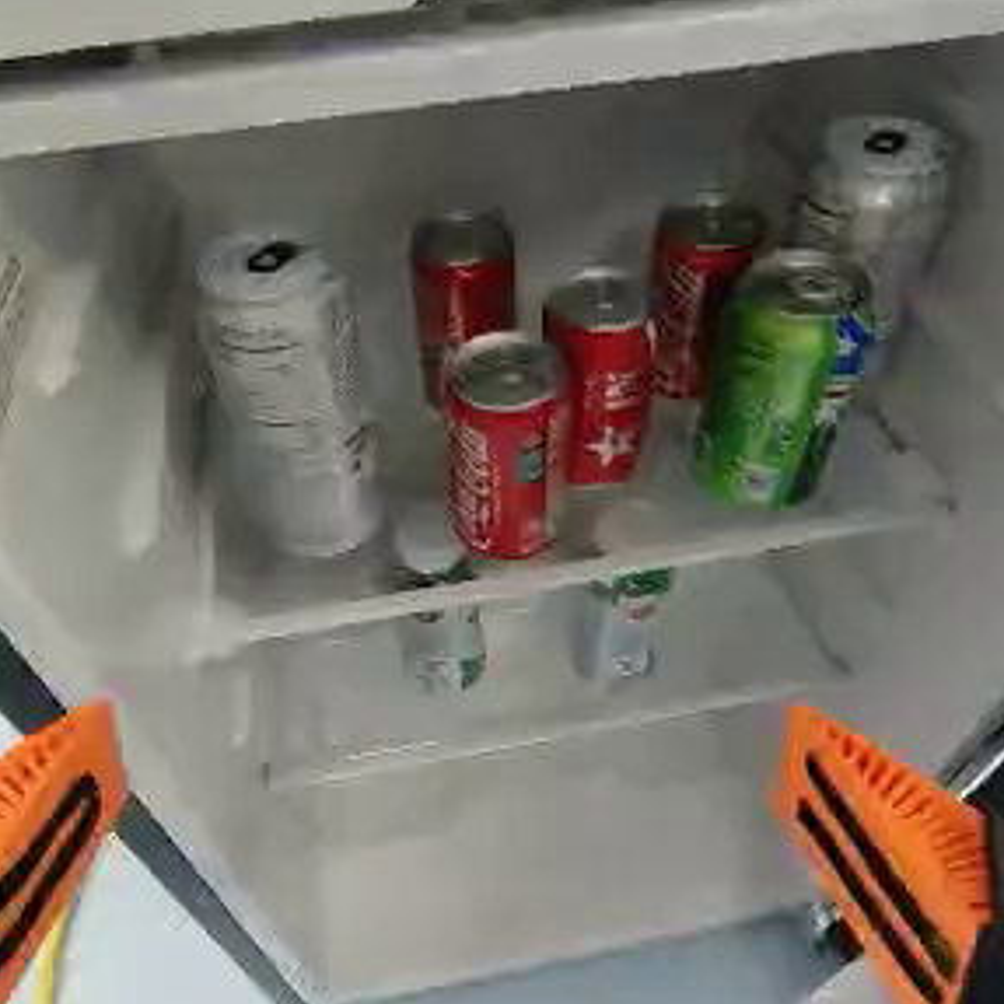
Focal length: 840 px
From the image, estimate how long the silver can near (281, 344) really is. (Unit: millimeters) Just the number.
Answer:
155
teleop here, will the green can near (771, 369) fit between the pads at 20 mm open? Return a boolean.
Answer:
false
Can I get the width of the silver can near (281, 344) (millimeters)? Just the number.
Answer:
60
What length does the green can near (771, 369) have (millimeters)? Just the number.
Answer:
125
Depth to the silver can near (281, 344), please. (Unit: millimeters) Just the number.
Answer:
337
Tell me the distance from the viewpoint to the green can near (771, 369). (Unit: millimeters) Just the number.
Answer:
369
